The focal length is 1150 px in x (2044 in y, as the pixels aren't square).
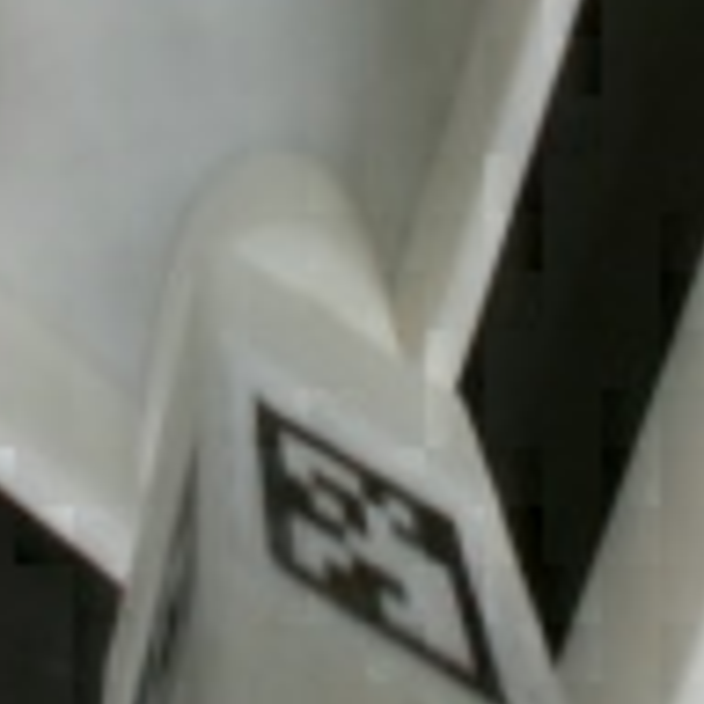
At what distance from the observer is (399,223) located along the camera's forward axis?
0.16 metres

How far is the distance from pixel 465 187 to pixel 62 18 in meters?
0.06

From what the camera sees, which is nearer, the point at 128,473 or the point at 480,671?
the point at 480,671

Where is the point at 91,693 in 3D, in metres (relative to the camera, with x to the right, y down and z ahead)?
(-0.039, 0.029, 0.171)

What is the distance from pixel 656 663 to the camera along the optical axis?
0.15 metres

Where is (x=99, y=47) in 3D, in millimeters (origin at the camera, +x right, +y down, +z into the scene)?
(-34, -23, 152)

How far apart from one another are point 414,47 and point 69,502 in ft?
0.19

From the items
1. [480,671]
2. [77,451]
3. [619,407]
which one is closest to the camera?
[480,671]

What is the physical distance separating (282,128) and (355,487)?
6.2cm

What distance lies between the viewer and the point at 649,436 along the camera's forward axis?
6.53 inches

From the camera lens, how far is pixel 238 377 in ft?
0.34

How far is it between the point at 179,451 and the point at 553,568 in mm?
83

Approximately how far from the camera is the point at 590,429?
0.558ft

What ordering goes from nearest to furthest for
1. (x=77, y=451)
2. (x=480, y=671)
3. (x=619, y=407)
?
1. (x=480, y=671)
2. (x=77, y=451)
3. (x=619, y=407)

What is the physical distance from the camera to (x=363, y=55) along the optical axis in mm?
155

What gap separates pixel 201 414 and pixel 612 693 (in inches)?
3.11

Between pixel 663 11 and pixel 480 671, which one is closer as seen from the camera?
pixel 480 671

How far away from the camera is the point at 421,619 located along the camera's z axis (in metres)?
0.09

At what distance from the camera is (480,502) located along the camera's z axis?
0.366 feet

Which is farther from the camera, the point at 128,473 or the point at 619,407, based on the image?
the point at 619,407

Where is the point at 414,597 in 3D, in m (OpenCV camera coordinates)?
(0.005, 0.011, 0.092)

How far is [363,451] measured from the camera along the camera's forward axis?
106mm

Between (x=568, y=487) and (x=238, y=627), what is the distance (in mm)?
102
